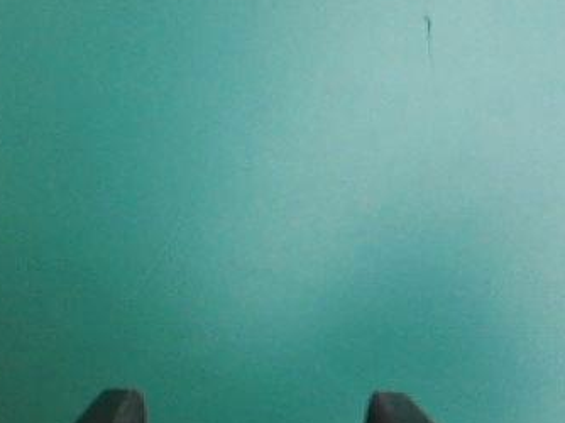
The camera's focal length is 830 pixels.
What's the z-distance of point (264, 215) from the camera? roughly 0.252 metres
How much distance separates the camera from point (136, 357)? roughly 0.257 metres
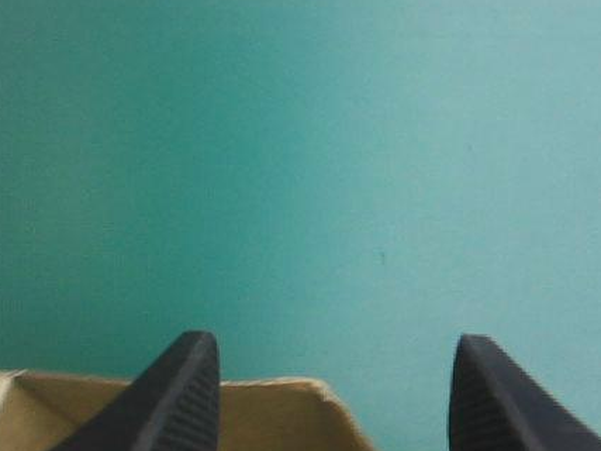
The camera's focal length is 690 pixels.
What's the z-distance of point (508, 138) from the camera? roughly 0.432 metres
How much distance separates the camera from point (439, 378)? roughly 0.385 metres
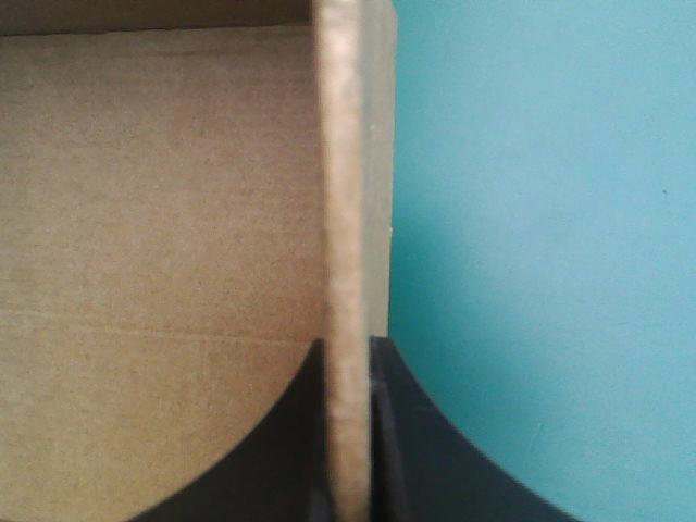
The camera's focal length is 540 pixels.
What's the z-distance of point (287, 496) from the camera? roughly 0.064 metres
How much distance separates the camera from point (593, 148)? roughly 0.271 metres
